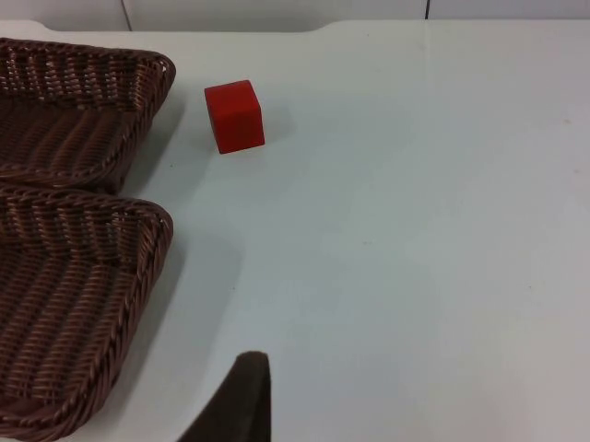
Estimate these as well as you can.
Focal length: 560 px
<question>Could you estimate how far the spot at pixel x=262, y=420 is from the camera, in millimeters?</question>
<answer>87mm.</answer>
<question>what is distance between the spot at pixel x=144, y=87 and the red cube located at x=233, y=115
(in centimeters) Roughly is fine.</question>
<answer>11cm.</answer>
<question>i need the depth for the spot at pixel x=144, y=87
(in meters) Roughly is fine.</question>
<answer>0.59m.</answer>
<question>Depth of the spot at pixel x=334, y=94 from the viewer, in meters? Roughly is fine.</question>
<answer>0.64m.</answer>
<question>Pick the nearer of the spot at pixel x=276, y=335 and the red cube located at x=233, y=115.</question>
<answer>The spot at pixel x=276, y=335.</answer>
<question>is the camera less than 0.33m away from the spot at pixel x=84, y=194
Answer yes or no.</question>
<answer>No.</answer>
